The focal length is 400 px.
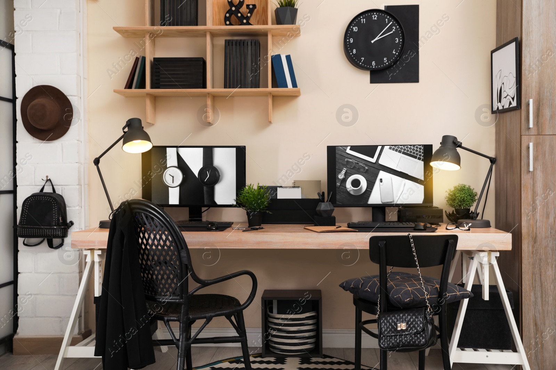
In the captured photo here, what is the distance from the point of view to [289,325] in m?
2.31

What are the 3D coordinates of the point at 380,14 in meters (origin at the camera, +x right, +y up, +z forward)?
(0.65, 1.09, 2.52)

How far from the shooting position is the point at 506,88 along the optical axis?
91.9 inches

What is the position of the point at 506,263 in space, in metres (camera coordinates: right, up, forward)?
(1.37, -0.47, 2.37)

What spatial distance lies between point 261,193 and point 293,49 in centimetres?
99

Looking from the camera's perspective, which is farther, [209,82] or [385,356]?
[209,82]

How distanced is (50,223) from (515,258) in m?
2.75

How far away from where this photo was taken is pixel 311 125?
2.58 metres

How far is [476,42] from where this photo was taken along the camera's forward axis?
2.51 metres

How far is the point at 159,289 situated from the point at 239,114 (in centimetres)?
138

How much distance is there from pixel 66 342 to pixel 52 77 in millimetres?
1603

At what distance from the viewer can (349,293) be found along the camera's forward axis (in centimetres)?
257

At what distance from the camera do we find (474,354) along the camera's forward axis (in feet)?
6.75

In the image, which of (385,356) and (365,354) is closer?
(385,356)

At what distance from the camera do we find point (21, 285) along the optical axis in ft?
8.21

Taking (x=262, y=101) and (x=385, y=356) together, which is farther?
(x=262, y=101)

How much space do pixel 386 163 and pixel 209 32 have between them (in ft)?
4.48

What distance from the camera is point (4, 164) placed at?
2.45m

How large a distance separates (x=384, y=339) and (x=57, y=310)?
206cm

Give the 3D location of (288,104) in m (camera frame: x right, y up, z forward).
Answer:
(0.07, 0.53, 2.59)

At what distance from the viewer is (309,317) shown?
234 cm
